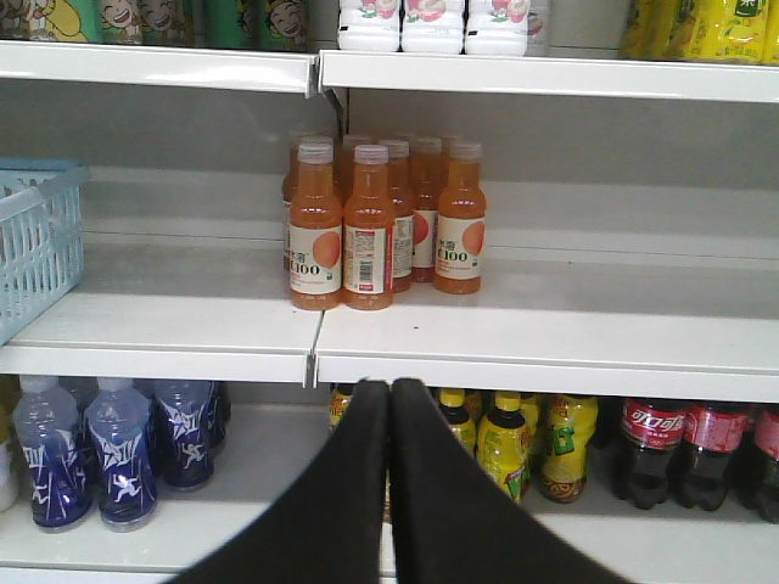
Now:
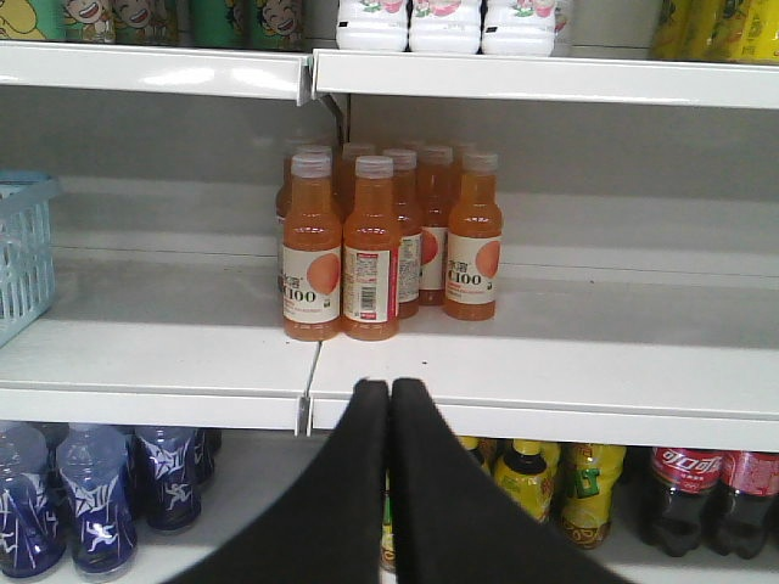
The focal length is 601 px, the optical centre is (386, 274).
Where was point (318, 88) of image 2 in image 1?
[324, 83]
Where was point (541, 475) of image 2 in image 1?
[519, 428]
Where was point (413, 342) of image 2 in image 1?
[406, 311]
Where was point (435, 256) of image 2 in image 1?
[426, 236]
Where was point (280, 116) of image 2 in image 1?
[286, 111]
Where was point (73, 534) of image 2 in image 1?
[100, 487]
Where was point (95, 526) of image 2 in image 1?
[121, 478]
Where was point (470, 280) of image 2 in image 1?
[457, 257]
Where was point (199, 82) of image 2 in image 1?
[222, 77]
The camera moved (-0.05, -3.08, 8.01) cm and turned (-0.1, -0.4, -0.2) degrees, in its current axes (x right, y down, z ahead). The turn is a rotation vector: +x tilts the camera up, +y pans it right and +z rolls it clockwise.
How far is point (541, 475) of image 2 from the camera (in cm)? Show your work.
Match in image 1: (519, 428)
Lens distortion: small
With the camera's turn undone = (519, 428) rotated by (0.1, 0.4, 0.2) degrees = (523, 428)
Shift in y = 428 - 475 = -47 px
Pixels from centre = 428 - 274 = 154 px
Depth = (focal length * move down - pixels from centre * move ahead) / shift = (601 * (-3.08) - 154 * 8.01) / (-47) = (-1851.08 - 1233.54) / (-47) = -3084.62 / (-47) = 65.6 cm
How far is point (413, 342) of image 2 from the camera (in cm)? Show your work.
Match in image 1: (406, 311)
Lens distortion: small
With the camera's turn undone = (406, 311) rotated by (0.1, 0.4, 0.2) degrees = (410, 310)
Shift in y = 310 - 342 = -32 px
Pixels from centre = 310 - 274 = 36 px
Depth = (focal length * move down - pixels from centre * move ahead) / shift = (601 * (-3.08) - 36 * 8.01) / (-32) = (-1851.08 - 288.36) / (-32) = -2139.44 / (-32) = 66.9 cm
